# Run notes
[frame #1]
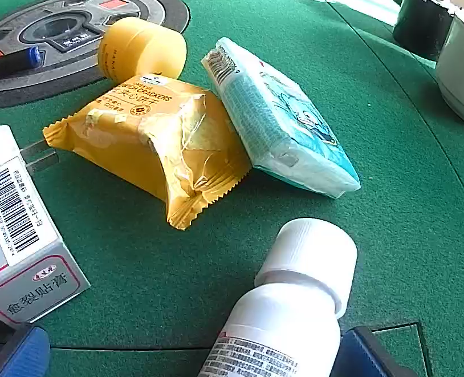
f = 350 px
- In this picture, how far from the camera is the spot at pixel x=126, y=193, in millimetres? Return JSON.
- {"value_mm": 148}
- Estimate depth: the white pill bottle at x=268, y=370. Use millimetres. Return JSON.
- {"value_mm": 76}
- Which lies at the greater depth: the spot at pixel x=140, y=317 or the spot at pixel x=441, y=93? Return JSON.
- {"value": "spot at pixel x=441, y=93"}
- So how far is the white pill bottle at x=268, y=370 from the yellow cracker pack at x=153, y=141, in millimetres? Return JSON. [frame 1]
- {"value_mm": 84}
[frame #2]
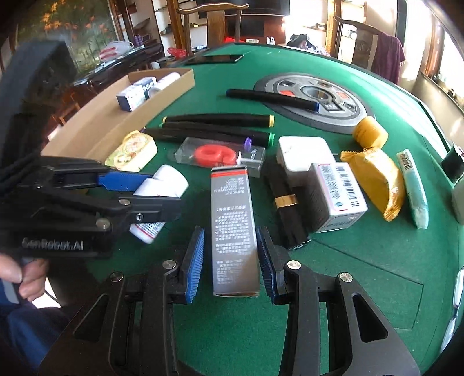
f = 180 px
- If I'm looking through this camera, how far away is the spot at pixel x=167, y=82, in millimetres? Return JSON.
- {"value_mm": 258}
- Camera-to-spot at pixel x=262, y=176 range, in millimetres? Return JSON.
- {"value_mm": 167}
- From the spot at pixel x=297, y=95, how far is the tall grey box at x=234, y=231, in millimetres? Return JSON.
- {"value_mm": 263}
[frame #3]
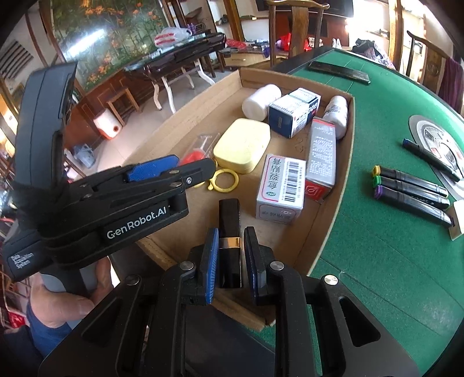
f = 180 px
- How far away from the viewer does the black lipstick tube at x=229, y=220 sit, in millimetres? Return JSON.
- {"value_mm": 127}
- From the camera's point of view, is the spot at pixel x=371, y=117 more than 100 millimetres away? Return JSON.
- {"value": true}
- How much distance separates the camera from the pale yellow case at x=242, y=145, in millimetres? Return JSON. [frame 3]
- {"value_mm": 178}
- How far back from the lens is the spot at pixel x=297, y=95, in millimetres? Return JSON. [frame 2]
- {"value_mm": 257}
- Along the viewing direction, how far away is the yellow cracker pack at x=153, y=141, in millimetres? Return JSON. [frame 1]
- {"value_mm": 123}
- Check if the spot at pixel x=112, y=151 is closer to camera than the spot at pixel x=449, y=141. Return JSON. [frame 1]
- {"value": true}
